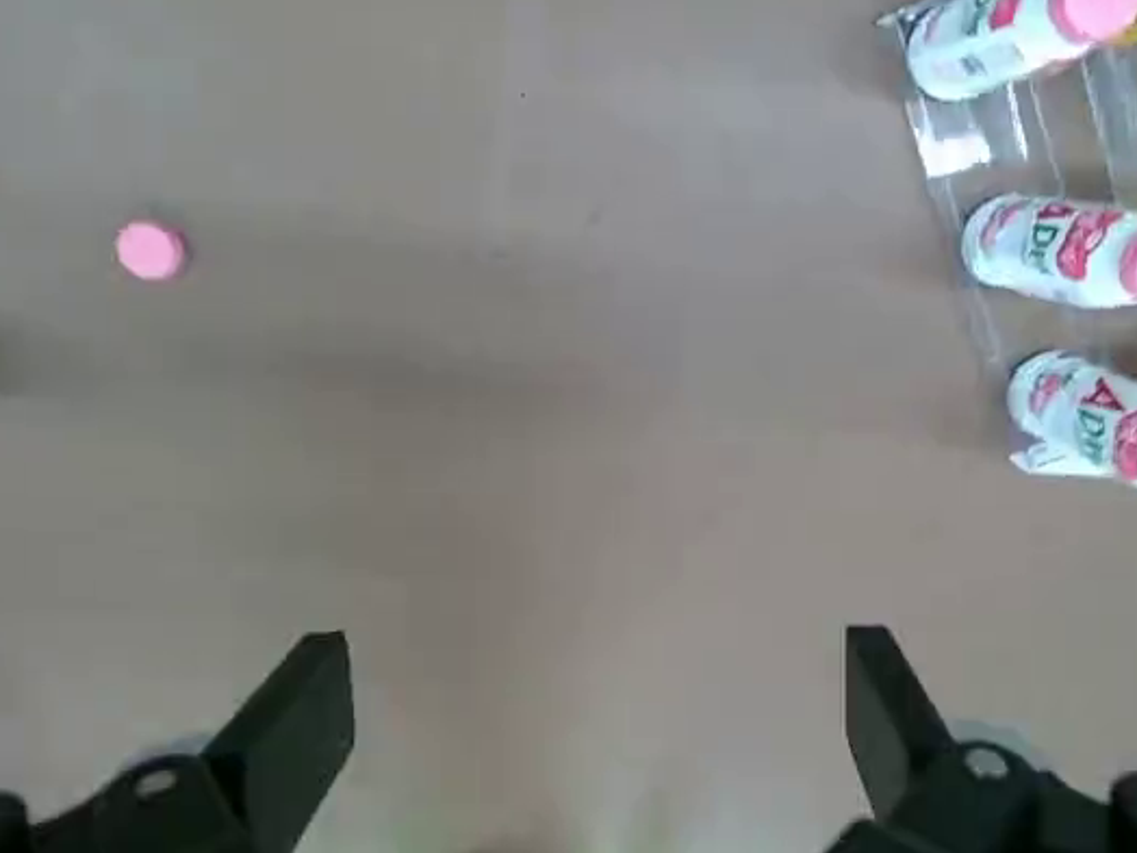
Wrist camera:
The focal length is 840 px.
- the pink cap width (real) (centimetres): 5
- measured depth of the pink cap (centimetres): 58
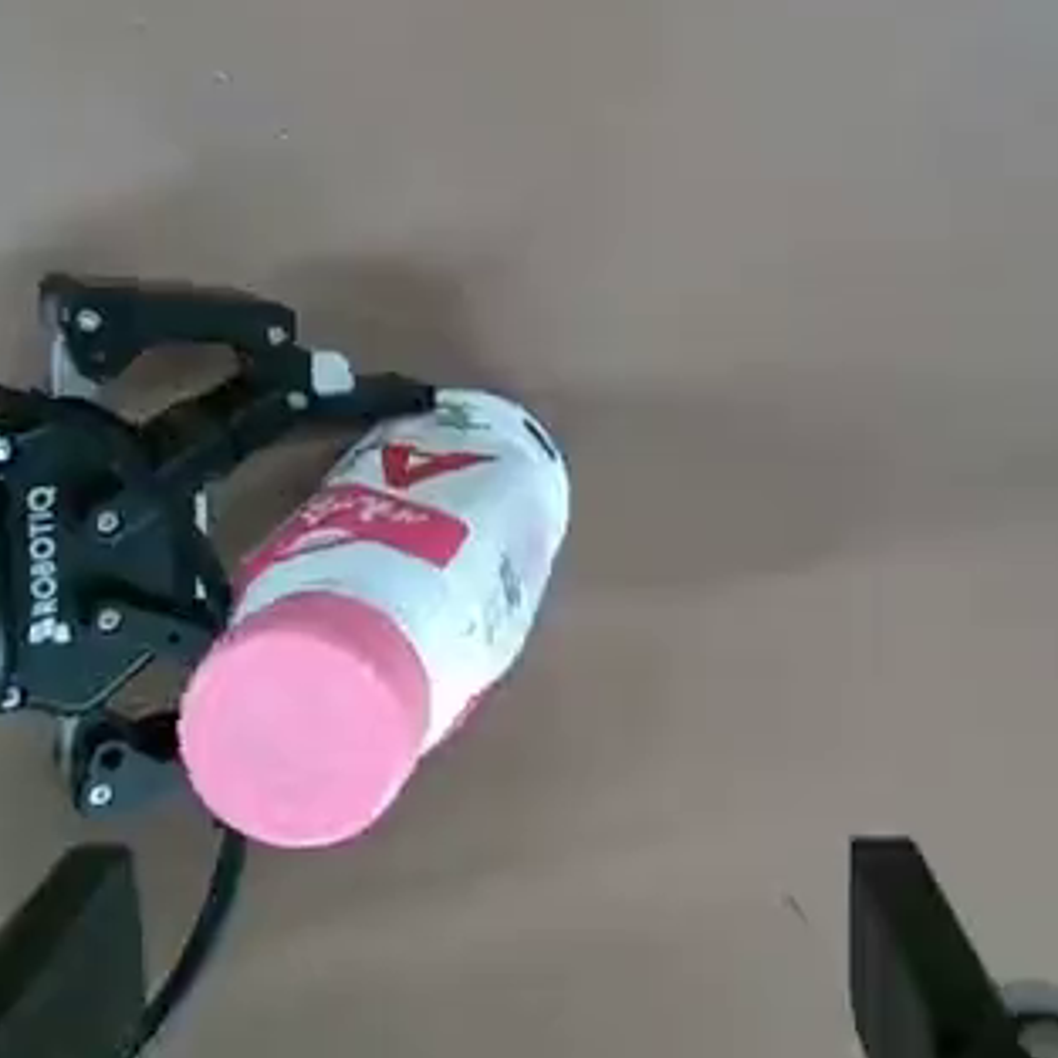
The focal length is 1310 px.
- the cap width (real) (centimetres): 4
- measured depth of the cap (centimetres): 21
